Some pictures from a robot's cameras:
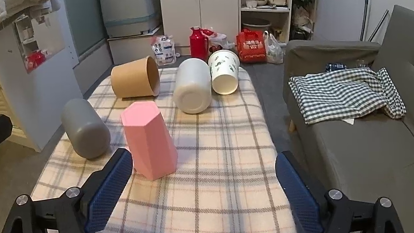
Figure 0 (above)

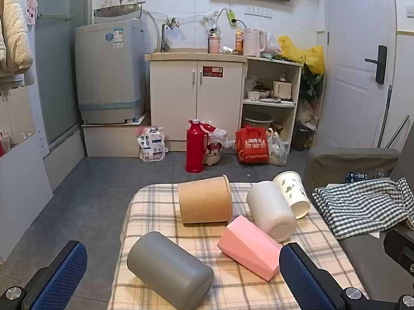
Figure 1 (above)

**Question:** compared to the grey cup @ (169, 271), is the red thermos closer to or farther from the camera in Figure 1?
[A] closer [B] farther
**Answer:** [B]

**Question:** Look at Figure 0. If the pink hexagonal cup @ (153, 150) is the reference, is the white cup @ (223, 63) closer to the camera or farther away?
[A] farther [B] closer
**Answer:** [A]

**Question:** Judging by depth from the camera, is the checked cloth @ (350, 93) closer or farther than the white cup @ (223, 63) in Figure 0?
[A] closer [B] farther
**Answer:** [B]

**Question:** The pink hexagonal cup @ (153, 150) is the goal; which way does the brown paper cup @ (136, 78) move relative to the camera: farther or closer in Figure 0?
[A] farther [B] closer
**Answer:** [B]

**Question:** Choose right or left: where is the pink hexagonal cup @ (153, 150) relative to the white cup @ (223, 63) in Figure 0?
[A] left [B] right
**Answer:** [A]

